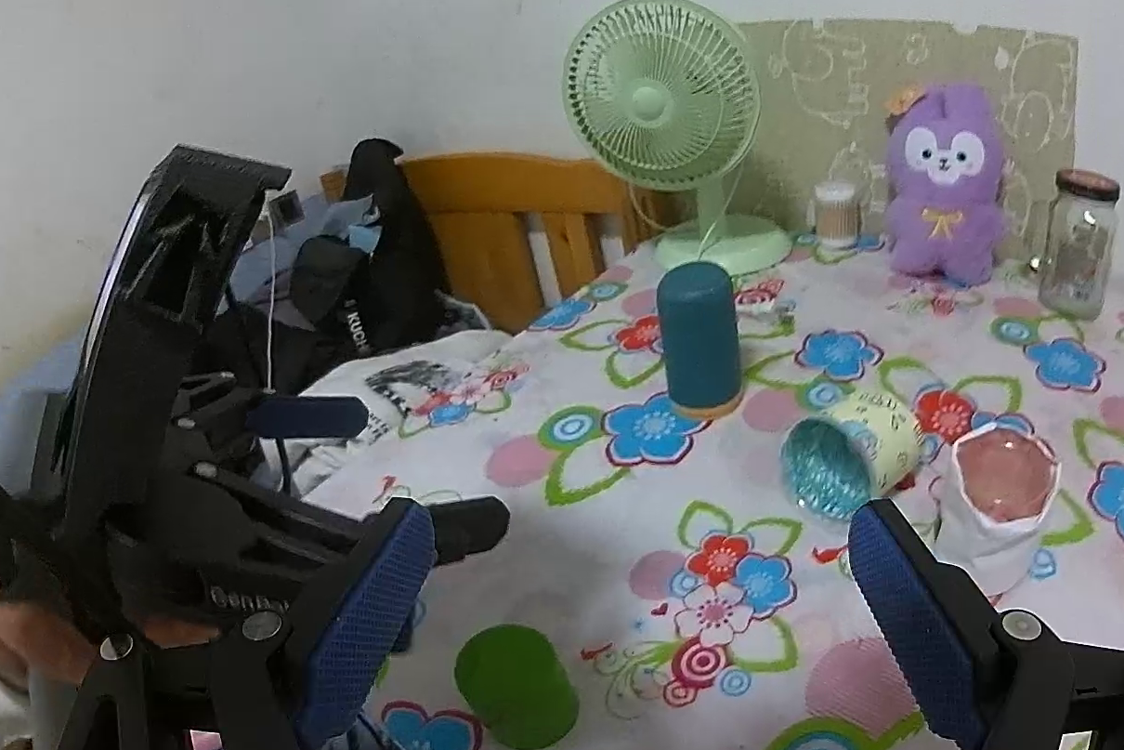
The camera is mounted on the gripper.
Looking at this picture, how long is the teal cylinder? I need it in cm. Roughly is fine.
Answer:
I'd say 12 cm.
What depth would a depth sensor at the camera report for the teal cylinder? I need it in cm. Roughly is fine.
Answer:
39 cm, roughly.
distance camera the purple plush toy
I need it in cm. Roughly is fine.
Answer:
I'd estimate 52 cm.
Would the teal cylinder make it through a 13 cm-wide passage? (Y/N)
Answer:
Y
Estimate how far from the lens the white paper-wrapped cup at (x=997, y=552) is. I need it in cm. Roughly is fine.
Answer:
Somewhere near 23 cm.
